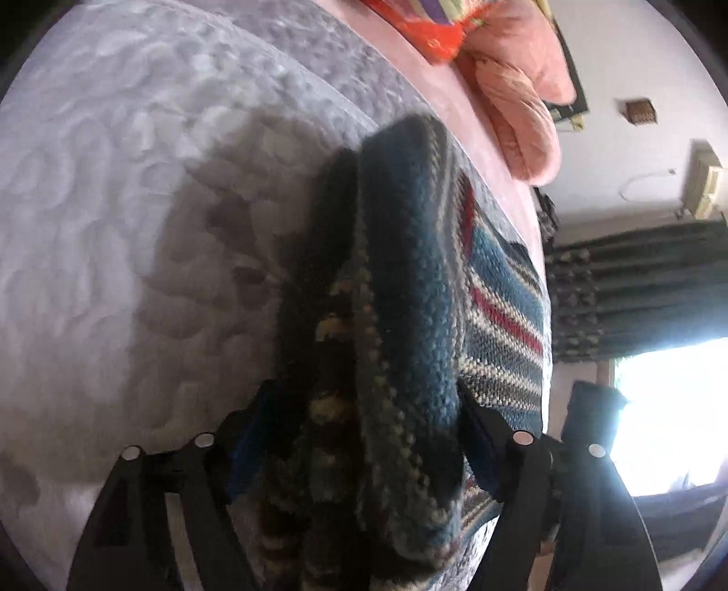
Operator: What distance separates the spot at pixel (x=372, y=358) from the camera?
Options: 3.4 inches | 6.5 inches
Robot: 3.4 inches
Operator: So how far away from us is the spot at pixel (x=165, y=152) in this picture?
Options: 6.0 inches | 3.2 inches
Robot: 3.2 inches
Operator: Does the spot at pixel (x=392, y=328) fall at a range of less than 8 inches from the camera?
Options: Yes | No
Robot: Yes
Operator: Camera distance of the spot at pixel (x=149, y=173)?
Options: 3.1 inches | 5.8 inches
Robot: 3.1 inches
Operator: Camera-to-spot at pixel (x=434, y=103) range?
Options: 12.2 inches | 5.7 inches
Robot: 12.2 inches
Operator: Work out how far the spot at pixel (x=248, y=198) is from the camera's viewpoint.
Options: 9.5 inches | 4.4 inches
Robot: 4.4 inches
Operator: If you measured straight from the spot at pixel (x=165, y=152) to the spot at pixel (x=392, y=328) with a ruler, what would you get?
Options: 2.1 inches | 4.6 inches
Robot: 4.6 inches
